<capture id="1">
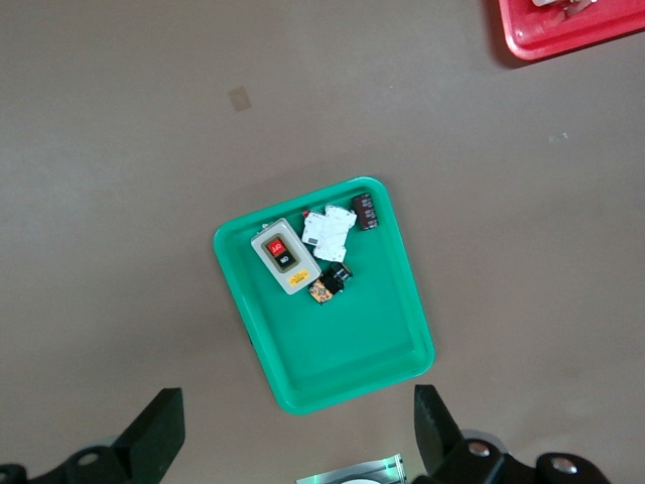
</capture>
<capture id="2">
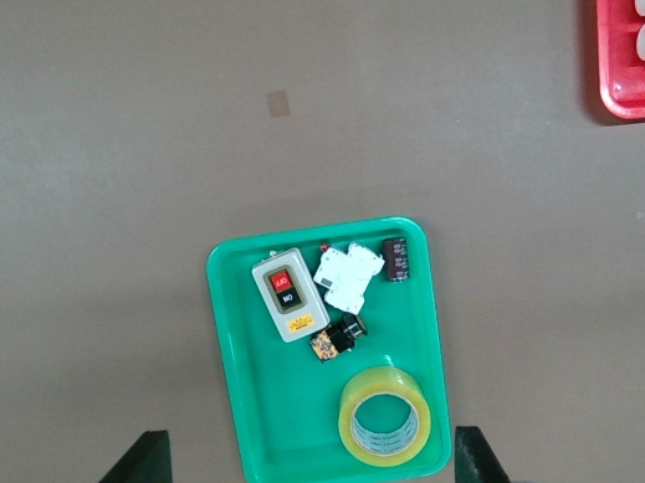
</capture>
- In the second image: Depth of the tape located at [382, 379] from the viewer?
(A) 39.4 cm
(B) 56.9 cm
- B
